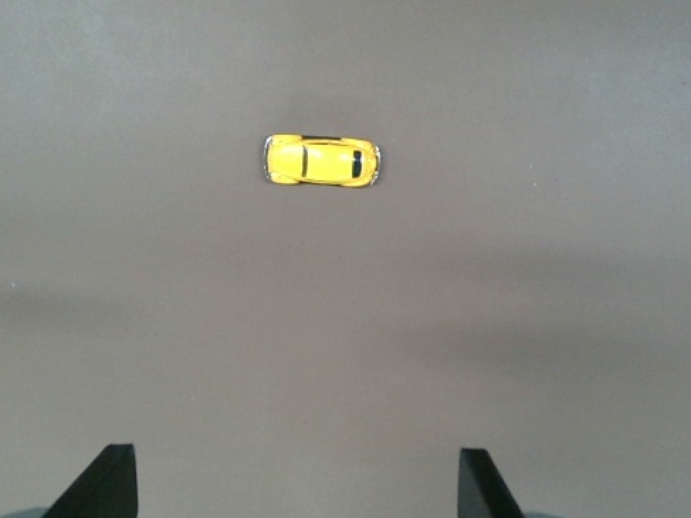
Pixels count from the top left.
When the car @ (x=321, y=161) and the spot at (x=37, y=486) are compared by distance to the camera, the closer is the car @ (x=321, y=161).
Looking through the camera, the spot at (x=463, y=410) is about 0.601 m away.
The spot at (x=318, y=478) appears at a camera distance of 0.620 m.
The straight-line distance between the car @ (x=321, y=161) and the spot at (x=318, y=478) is 0.358 m.
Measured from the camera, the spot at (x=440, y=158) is 0.545 m away.
